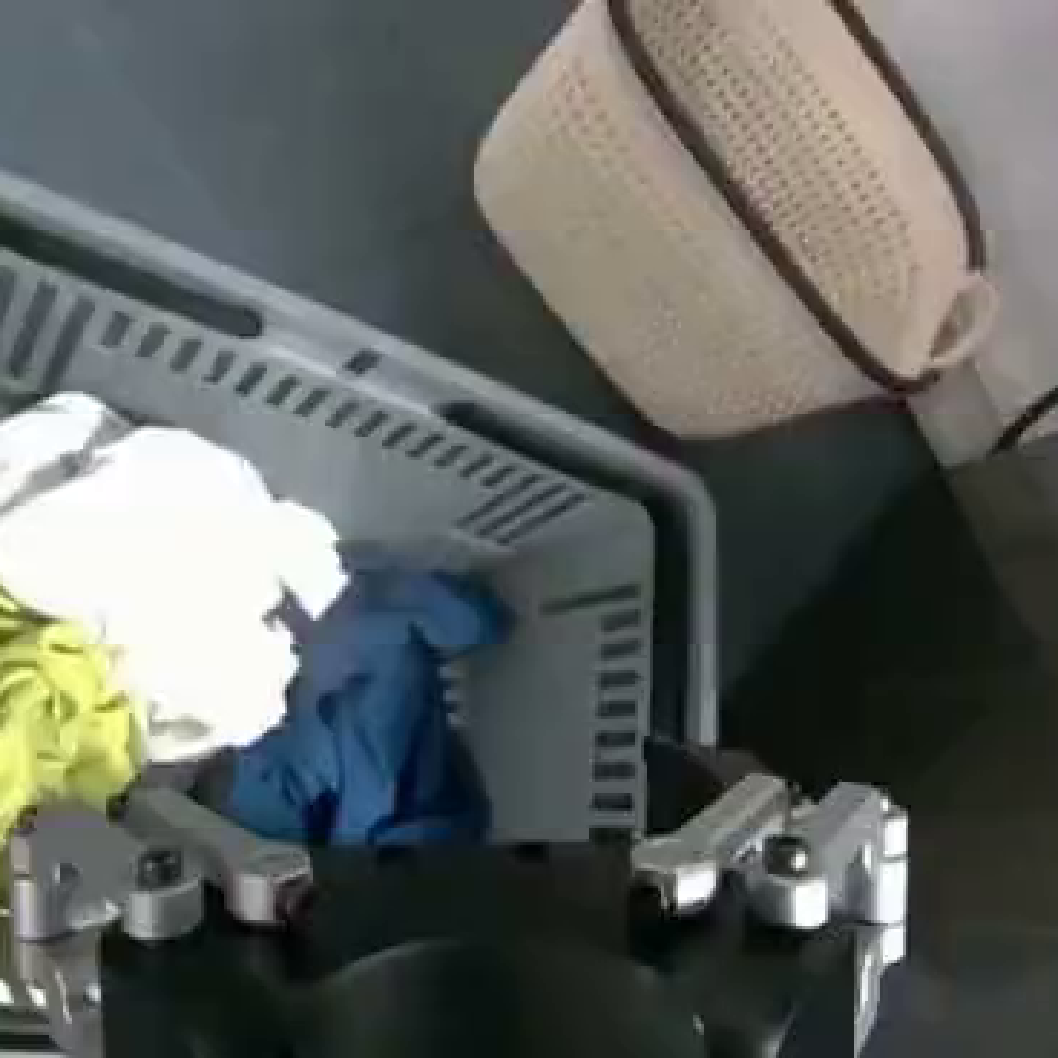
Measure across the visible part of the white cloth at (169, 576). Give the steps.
Actual size ~ 19.1 cm
Edge pixels: (0, 423), (285, 682)
Size in pixels = sqrt((285 - 0)**2 + (682 - 423)**2) = 385 px
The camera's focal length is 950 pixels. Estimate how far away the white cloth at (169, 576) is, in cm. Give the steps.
Distance = focal length * actual size / size in pixels = 950 * 19.1 / 385 = 47.1 cm
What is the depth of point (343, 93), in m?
0.77
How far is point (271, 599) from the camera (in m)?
0.51
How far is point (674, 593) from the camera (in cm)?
49.1
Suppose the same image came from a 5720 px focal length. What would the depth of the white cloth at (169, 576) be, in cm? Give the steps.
Distance = focal length * actual size / size in pixels = 5720 * 19.1 / 385 = 283.8 cm
